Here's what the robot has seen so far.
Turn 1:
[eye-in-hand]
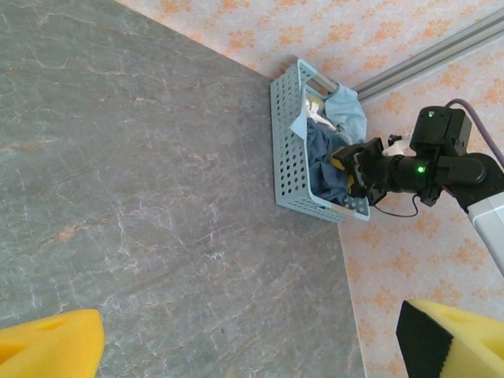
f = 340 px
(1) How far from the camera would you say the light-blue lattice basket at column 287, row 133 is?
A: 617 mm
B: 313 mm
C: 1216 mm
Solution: A
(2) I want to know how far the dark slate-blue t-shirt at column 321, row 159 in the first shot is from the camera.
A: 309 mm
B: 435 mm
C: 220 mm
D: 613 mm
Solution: D
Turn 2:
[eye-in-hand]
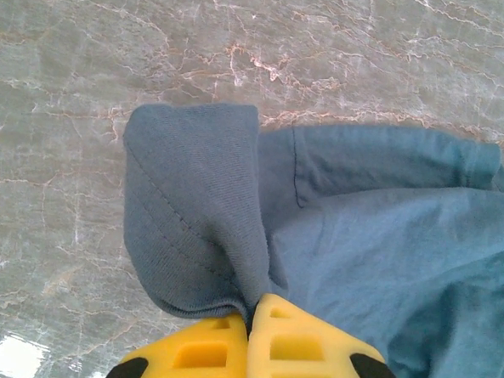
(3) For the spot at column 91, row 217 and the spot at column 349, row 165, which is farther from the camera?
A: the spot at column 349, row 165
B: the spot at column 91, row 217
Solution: A
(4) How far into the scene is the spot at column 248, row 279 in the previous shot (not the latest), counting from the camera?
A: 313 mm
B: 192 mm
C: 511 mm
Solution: C
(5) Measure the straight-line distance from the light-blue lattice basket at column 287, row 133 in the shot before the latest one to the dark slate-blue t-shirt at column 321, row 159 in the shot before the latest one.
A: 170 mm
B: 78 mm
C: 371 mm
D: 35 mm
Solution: B
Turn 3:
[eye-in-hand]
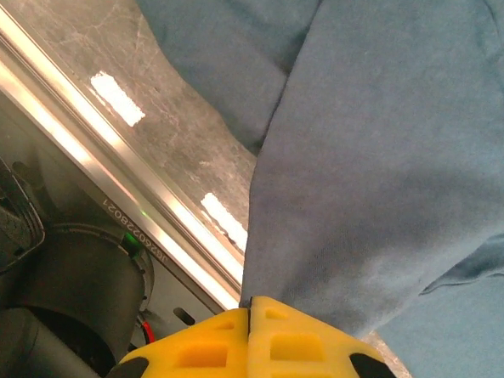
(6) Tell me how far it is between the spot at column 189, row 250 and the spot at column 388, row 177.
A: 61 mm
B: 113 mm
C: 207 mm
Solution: B
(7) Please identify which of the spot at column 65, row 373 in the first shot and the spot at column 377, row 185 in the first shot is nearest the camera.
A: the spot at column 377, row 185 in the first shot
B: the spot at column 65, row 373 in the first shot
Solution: B
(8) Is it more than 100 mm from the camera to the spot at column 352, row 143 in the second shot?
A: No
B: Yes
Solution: B
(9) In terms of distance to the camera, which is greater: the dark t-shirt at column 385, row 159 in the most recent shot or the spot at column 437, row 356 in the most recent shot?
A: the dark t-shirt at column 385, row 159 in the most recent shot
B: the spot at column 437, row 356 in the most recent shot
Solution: B
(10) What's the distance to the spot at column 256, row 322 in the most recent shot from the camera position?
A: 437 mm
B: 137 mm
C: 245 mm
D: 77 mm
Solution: D
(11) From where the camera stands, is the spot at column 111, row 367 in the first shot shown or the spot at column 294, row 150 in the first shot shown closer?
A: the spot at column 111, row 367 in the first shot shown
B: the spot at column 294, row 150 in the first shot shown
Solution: A
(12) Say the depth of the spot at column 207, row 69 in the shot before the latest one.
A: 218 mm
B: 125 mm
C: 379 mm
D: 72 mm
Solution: A
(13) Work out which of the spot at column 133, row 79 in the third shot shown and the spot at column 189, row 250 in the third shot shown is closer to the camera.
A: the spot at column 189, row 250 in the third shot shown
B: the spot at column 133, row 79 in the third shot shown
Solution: B
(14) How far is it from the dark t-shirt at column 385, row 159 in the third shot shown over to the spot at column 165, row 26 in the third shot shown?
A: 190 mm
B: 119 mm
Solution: B
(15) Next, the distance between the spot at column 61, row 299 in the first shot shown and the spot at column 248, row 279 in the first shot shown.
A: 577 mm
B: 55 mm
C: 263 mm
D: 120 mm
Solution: C
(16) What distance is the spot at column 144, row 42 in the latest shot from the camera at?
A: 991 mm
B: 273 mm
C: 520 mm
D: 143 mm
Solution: D
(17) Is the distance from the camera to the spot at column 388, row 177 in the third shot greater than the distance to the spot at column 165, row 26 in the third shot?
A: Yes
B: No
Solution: A
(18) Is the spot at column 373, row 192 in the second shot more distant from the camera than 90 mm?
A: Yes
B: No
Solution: A
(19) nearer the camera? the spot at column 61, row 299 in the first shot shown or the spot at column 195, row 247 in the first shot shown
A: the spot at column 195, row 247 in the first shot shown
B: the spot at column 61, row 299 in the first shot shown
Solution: B
